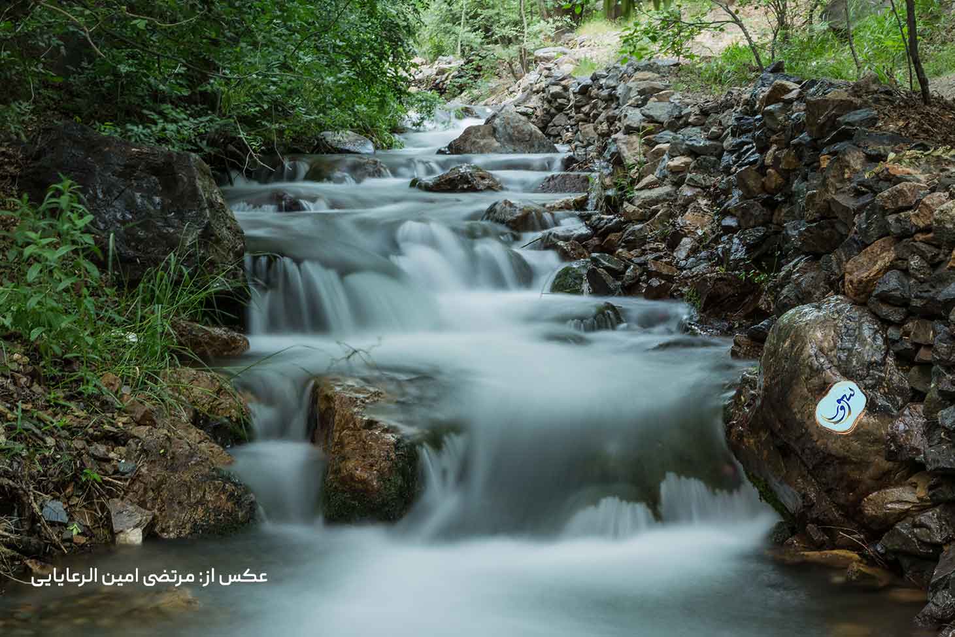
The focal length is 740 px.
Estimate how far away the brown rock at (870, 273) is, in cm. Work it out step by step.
Endpoints: (890, 236), (848, 297)
True size ≈ 35.4 cm
Size in pixels = √((890 - 848)² + (297 - 236)²) = 74 px
Depth = focal length × true size / size in pixels = 740 × 35.4 / 74 = 354.0 cm
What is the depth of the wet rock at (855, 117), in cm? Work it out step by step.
Endpoints: (837, 118), (878, 119)
True size ≈ 24.9 cm
Size in pixels = √((878 - 837)² + (119 - 118)²) = 41 px
Depth = focal length × true size / size in pixels = 740 × 24.9 / 41 = 449.4 cm
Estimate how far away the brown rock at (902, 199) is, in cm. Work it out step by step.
Endpoints: (879, 207), (926, 186)
True size ≈ 24.9 cm
Size in pixels = √((926 - 879)² + (207 - 186)²) = 51 px
Depth = focal length × true size / size in pixels = 740 × 24.9 / 51 = 361.3 cm
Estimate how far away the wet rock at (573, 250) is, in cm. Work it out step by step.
Endpoints: (555, 250), (586, 249)
True size ≈ 31.2 cm
Size in pixels = √((586 - 555)² + (250 - 249)²) = 31 px
Depth = focal length × true size / size in pixels = 740 × 31.2 / 31 = 744.8 cm
